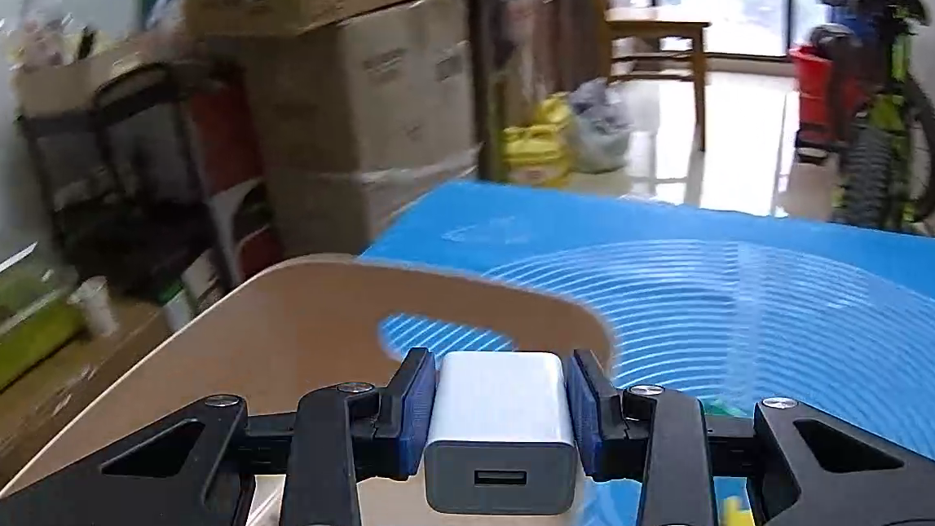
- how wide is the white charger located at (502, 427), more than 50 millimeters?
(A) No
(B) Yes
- A
